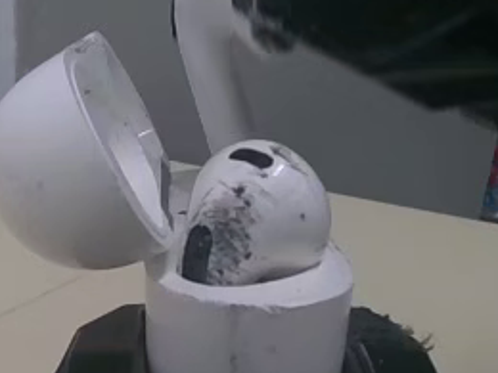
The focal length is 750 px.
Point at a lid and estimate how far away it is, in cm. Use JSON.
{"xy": [77, 167], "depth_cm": 7.2}
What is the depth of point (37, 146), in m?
0.072
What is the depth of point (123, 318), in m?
0.085
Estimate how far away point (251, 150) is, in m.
0.075
